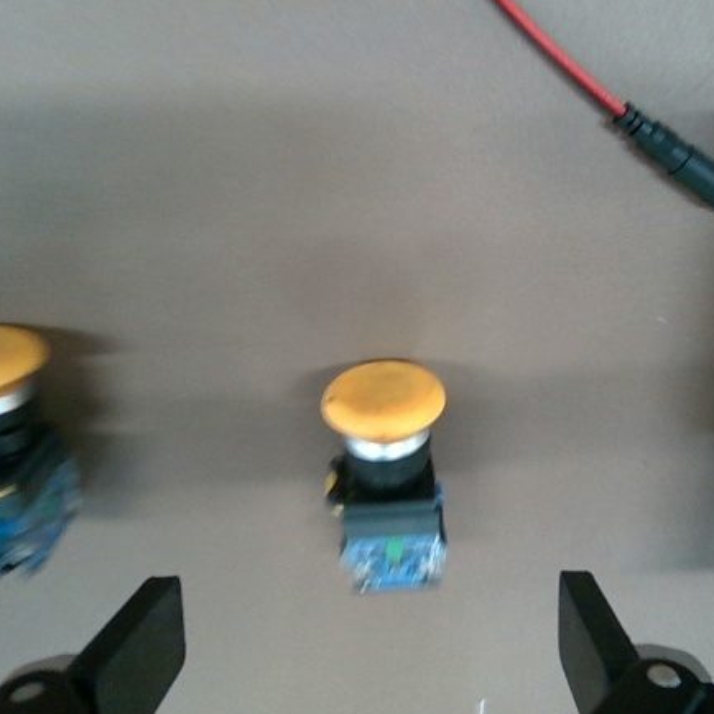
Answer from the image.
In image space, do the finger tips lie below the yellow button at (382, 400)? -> Yes.
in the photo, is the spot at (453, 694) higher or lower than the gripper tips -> Lower.
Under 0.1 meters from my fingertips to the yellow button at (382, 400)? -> Yes.
